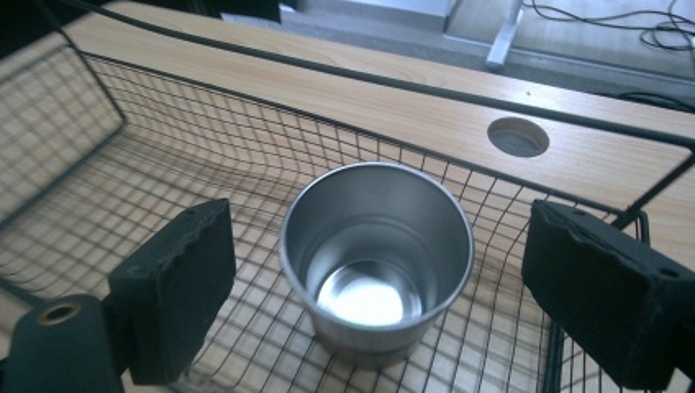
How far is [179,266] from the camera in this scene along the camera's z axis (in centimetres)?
6.7

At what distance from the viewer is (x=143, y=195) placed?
27.4cm

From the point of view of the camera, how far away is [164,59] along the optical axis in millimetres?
400

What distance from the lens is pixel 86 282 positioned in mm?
230

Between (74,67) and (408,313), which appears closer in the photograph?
(408,313)

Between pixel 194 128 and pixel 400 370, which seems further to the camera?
pixel 194 128

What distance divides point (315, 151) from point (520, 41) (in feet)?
5.712

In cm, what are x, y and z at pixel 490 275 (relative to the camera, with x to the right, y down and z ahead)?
(9.0, 5.0, 22.3)

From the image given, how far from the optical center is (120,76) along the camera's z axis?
378 mm

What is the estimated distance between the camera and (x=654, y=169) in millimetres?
277

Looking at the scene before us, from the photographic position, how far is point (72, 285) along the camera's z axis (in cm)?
22.9

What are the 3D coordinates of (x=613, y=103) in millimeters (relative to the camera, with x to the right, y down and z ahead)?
(248, -86, 329)

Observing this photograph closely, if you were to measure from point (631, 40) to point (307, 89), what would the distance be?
197.2cm

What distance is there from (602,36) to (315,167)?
198.1 centimetres

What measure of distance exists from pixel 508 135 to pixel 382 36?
1.666 metres

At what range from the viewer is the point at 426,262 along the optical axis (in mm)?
192

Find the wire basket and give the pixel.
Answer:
[100, 164]

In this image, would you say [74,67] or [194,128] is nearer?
[194,128]
